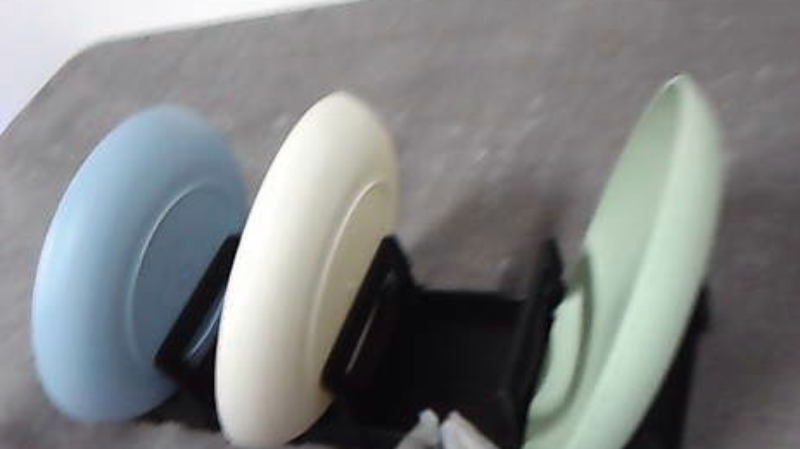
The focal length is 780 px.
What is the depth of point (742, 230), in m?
0.469
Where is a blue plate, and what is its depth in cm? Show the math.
Position in the image: (154, 201)
Endpoints: (66, 413), (194, 114)
Apparent span = √((194 - 66)² + (413 - 114)²) = 325 px
Real span ≈ 18.3 cm
Depth = focal length × real span / apparent span = 780 × 18.3 / 325 = 43.9 cm
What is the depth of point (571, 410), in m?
0.411
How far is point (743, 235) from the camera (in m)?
0.466
